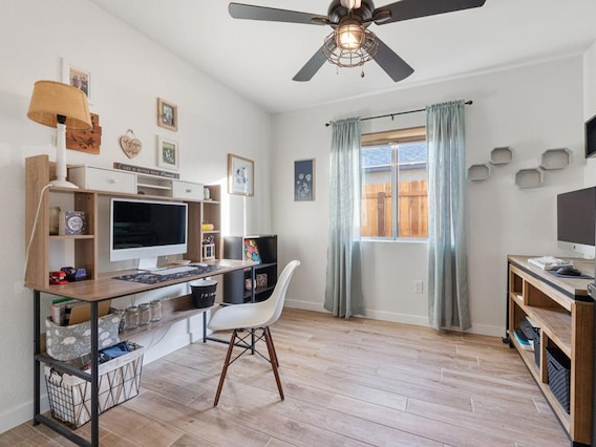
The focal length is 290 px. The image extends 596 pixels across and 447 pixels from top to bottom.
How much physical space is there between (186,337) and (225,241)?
1.00m

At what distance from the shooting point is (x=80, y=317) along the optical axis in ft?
5.56

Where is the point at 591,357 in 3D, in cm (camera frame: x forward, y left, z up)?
(130, -138, -63)

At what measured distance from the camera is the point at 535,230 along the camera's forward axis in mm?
2621

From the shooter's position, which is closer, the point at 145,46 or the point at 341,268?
the point at 145,46

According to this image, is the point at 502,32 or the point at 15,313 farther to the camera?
the point at 502,32

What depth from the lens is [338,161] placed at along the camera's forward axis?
3.41m

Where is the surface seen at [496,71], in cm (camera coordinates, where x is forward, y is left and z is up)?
(275, -196, 149)

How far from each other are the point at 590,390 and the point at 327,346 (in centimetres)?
176

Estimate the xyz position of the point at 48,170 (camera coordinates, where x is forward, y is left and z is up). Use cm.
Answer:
(164, 137, 29)

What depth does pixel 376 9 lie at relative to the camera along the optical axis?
145 centimetres

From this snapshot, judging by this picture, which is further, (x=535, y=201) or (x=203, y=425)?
(x=535, y=201)

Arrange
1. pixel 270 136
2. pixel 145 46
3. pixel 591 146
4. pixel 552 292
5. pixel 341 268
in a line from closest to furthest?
pixel 552 292 < pixel 591 146 < pixel 145 46 < pixel 341 268 < pixel 270 136

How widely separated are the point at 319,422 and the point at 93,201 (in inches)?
74.0

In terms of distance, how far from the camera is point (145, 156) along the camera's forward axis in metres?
2.39

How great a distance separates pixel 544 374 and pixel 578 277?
651mm

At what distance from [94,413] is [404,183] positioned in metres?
3.19

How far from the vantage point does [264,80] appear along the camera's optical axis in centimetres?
308

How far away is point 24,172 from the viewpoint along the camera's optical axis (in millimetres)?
1737

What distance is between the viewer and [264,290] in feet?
11.2

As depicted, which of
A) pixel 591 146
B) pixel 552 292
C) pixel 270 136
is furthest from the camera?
pixel 270 136

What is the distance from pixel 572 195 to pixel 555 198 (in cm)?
50

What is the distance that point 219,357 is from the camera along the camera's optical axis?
2475 millimetres
